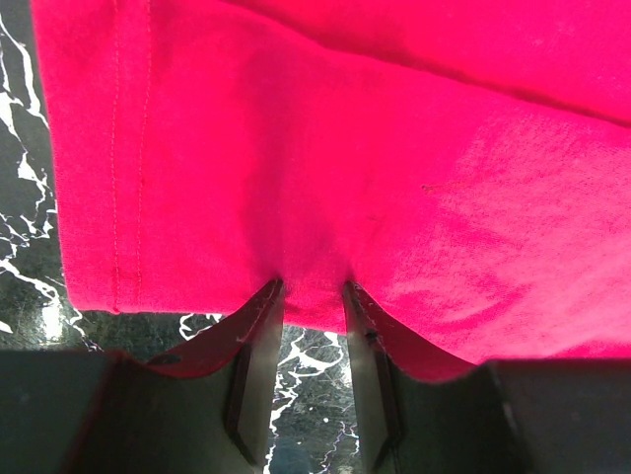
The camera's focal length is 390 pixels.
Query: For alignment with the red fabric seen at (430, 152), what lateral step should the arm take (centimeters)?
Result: Close to 3.7 cm right.
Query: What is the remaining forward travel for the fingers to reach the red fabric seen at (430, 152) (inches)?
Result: Approx. 0.6 in.
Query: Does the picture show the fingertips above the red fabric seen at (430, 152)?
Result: No.
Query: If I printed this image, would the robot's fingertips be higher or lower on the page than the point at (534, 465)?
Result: In the image, the robot's fingertips appear higher than the point at (534, 465).
